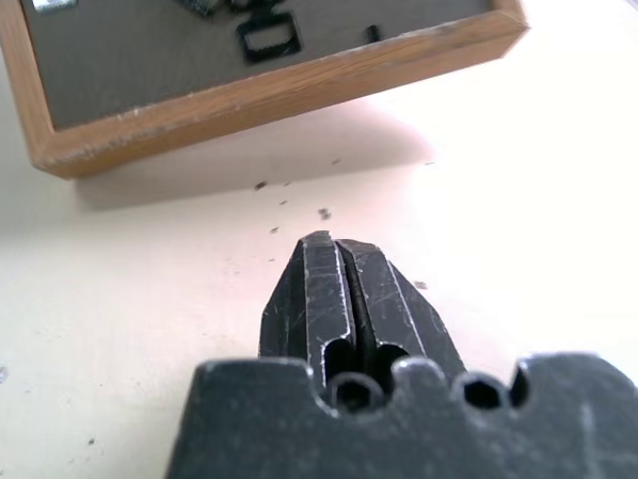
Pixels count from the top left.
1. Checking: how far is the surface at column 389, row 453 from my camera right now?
About 4.5 centimetres.
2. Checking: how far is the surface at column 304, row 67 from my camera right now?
About 15.0 centimetres.
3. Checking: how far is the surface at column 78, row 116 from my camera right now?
About 14.8 centimetres.
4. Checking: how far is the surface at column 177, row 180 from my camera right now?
About 16.7 centimetres.
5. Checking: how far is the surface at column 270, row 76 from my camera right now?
About 15.0 centimetres.
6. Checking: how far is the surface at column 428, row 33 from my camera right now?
About 15.1 centimetres.
